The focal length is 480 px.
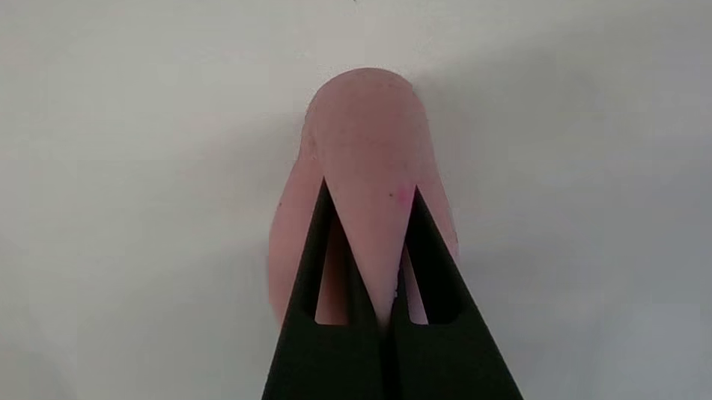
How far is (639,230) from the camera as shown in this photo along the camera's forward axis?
0.649 feet

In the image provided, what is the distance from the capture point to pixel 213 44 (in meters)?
0.174

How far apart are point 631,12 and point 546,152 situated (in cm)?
5.8

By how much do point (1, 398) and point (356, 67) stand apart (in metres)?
0.199

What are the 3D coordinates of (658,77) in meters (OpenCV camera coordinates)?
(0.112, -0.046, 0.188)

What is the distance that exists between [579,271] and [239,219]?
136 mm

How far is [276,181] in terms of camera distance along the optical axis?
184mm

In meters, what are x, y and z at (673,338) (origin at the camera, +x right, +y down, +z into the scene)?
(0.128, 0.056, 0.207)

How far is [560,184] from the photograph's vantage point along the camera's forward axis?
19.2 centimetres

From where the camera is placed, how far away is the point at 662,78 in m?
0.188

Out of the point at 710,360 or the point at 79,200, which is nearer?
the point at 79,200

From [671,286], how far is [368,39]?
155 millimetres

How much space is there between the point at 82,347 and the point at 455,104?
17.8 cm

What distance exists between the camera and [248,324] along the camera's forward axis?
19.3cm

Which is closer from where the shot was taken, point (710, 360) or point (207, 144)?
point (207, 144)

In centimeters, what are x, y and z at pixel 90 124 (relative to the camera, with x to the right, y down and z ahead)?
(-10.1, -2.9, 17.5)

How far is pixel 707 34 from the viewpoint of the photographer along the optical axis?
7.35 inches

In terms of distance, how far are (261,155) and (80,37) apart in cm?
8.0

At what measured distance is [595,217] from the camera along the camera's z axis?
0.196 meters

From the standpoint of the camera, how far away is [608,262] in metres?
0.199

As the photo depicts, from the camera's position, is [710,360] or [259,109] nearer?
[259,109]
